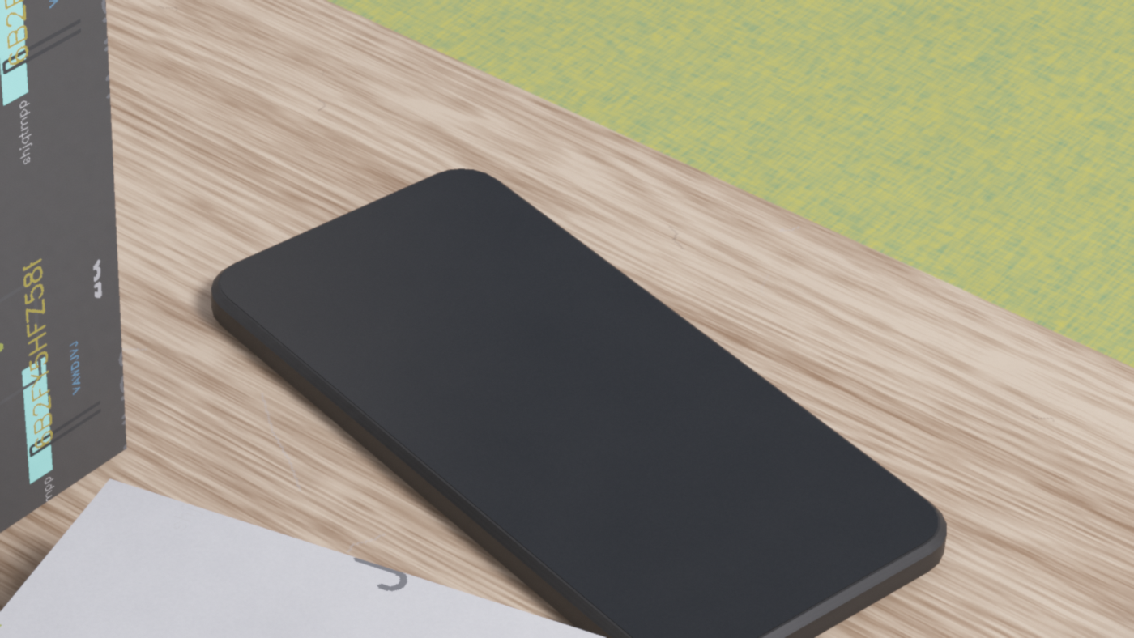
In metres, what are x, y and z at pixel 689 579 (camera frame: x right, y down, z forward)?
(0.024, 0.051, 0.672)

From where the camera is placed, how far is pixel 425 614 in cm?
63.3

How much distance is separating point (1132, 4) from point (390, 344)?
1960 millimetres

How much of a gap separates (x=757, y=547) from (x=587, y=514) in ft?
0.114

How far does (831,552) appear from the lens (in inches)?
26.77

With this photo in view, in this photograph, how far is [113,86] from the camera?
0.812 metres

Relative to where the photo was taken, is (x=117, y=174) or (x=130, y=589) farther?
(x=117, y=174)

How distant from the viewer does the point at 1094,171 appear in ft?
7.997

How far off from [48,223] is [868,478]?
174mm

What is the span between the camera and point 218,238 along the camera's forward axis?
30.17 inches

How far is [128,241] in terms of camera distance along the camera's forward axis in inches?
30.08

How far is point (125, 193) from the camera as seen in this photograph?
77.8 cm

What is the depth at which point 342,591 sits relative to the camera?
637 millimetres

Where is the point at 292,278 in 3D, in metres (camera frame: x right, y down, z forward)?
(-0.059, -0.009, 0.743)

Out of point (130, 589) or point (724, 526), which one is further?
point (724, 526)

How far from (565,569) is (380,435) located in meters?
0.055

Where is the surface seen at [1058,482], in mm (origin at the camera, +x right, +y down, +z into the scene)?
(102, 34, 713)

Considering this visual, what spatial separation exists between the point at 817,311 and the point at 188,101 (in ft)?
0.529

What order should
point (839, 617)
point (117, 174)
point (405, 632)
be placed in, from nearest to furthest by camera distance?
point (405, 632), point (839, 617), point (117, 174)

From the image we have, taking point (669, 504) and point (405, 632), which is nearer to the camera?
point (405, 632)

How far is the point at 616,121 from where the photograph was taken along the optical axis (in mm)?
2461

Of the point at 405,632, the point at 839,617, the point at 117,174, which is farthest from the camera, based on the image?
the point at 117,174

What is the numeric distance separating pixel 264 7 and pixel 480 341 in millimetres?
150
